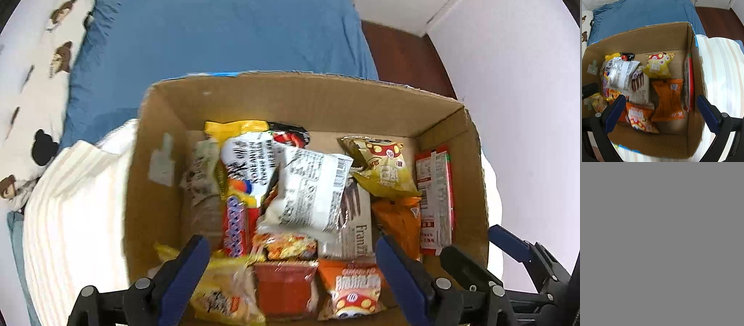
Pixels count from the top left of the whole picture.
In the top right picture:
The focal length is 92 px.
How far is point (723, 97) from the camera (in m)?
0.186
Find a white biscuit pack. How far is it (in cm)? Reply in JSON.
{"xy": [640, 87], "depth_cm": 23.5}
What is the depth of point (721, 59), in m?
0.215
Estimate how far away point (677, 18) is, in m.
0.773
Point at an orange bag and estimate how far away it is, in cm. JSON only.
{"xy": [669, 99], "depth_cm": 20.6}
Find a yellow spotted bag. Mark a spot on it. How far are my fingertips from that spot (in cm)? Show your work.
Where the fingertips would meet: pixel (661, 94), depth ≈ 12.9 cm
Yellow spotted bag: pixel (658, 65), depth ≈ 22.1 cm
Ahead = object depth - fingertip depth = 22.1 - 12.9 = 9.2 cm
Right of the fingertips ≈ -0.5 cm
Down from the fingertips ≈ -4.5 cm
Straight-line distance = √(ahead² + right² + down²) = √(9.2² + (-0.5)² + (-4.5)²) = 10.3 cm
